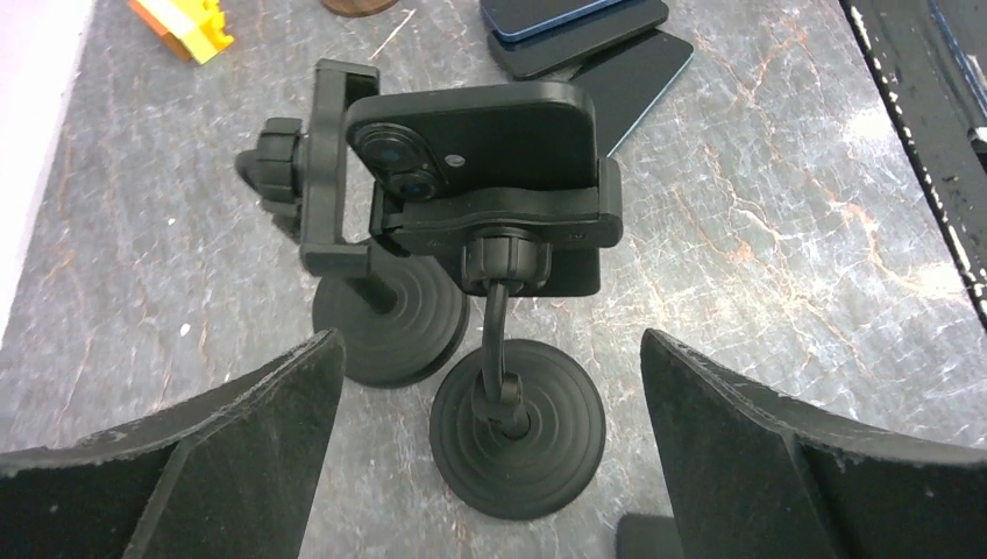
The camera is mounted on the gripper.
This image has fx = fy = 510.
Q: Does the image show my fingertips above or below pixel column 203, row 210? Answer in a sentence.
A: In the image, the fingertips are below pixel column 203, row 210.
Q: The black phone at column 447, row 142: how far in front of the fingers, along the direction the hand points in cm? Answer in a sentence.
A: The along-axis distance from the fingertips to the black phone at column 447, row 142 works out to 3.8 centimeters.
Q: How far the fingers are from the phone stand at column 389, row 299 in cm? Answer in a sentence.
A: The phone stand at column 389, row 299 sits 20.2 centimeters from the gripper's fingertips.
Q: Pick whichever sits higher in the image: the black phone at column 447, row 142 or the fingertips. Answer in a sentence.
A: The black phone at column 447, row 142 is higher in the image.
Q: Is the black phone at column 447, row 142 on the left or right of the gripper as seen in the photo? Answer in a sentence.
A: With the gripper as reference, the black phone at column 447, row 142 sits to the left.
